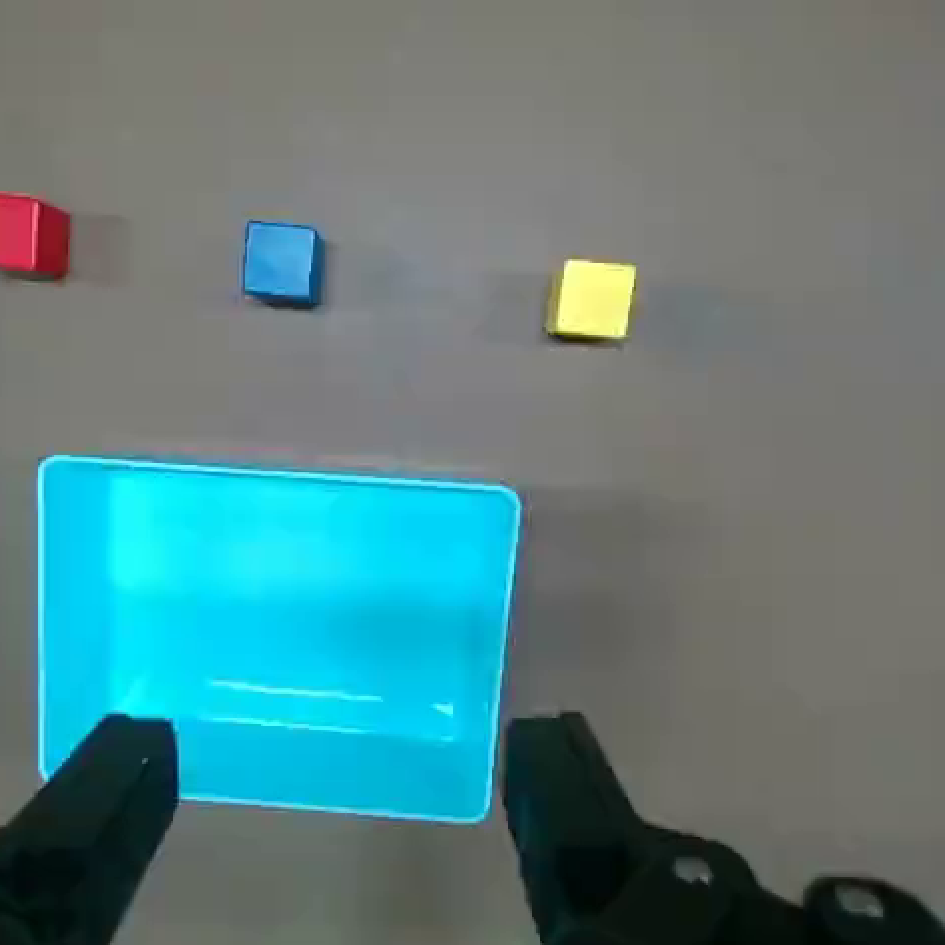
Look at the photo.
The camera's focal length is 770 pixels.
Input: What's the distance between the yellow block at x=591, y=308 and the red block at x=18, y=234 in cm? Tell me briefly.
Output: Roughly 40.2 centimetres.
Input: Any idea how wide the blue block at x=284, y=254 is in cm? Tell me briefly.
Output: About 5.4 centimetres across.
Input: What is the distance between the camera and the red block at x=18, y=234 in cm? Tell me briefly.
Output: Roughly 53.7 centimetres.
